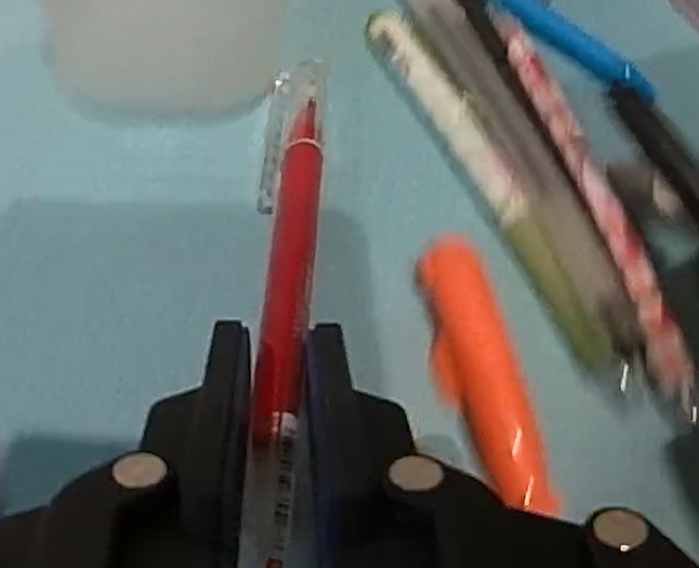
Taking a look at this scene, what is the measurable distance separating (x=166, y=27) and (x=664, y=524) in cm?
16.0

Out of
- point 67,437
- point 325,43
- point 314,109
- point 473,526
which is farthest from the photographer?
point 325,43

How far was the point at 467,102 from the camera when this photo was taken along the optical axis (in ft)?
0.56

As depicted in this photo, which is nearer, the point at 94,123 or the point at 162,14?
the point at 162,14

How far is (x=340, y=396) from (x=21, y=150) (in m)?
0.11

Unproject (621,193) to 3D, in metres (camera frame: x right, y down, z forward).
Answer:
(0.076, -0.023, 0.172)

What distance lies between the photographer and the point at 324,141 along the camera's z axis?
0.15m

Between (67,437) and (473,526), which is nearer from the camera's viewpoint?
(473,526)

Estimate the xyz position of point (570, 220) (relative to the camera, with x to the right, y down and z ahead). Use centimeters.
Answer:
(5.3, -1.4, 15.2)

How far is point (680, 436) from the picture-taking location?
5.65 inches

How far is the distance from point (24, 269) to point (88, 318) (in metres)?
0.02

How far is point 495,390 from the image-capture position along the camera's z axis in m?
0.13

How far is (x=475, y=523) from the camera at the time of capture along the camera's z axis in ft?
0.25

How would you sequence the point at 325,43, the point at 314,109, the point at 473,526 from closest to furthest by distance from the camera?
1. the point at 473,526
2. the point at 314,109
3. the point at 325,43

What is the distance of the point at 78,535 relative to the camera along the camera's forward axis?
68 millimetres

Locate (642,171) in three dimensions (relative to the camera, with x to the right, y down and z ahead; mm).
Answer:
(85, -30, 177)

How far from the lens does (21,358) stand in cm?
13.2

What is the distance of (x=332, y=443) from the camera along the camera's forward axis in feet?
0.29

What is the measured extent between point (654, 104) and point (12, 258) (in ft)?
0.64

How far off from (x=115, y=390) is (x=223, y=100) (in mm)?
78

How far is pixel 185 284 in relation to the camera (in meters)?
0.15

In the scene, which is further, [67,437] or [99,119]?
[99,119]

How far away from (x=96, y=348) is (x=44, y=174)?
50 mm
